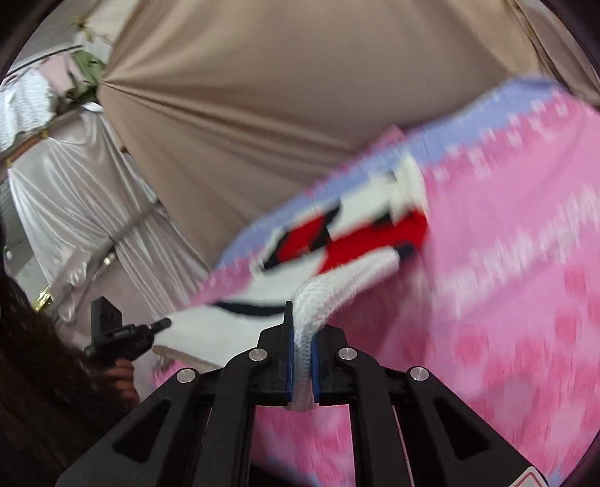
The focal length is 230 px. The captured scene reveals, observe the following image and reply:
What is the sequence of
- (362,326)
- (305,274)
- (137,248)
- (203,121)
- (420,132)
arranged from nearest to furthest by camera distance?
1. (362,326)
2. (305,274)
3. (420,132)
4. (203,121)
5. (137,248)

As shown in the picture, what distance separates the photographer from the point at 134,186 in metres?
0.83

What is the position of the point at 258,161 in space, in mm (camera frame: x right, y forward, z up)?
(-160, 794, 325)

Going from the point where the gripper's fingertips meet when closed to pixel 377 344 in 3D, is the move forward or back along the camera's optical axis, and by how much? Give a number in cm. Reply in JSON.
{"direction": "forward", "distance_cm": 12.3}

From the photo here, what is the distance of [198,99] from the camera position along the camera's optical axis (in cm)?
62.1

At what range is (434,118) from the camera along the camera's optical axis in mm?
503

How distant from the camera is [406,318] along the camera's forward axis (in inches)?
9.89

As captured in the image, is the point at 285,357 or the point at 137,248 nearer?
the point at 285,357

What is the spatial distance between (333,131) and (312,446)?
752 mm

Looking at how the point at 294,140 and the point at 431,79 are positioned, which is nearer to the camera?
the point at 431,79

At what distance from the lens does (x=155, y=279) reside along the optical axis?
855 millimetres

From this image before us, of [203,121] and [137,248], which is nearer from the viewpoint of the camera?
[203,121]

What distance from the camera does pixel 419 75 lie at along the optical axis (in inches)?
16.18

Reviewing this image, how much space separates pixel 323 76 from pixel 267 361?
68.0 cm

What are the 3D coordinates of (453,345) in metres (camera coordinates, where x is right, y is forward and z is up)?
(0.155, 0.183, -0.097)

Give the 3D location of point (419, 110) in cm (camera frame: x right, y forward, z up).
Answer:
(33.0, 50.1, 39.3)

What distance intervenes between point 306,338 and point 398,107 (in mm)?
664

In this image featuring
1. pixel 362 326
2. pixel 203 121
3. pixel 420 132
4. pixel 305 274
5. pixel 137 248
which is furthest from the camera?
pixel 137 248

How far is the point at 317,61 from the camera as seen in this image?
47.6 cm

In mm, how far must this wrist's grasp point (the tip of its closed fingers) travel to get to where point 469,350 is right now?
178

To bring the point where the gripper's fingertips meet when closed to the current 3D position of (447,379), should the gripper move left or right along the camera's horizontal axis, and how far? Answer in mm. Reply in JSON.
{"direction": "right", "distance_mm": 138}

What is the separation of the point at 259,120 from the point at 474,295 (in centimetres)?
74.6

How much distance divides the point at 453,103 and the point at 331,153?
17.12 inches

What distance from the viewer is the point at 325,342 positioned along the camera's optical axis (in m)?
0.09

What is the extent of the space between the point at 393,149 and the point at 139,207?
3.405ft

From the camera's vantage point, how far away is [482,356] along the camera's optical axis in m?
0.15

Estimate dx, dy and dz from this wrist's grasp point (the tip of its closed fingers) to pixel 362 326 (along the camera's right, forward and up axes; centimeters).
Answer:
(7.9, 15.8, -6.4)
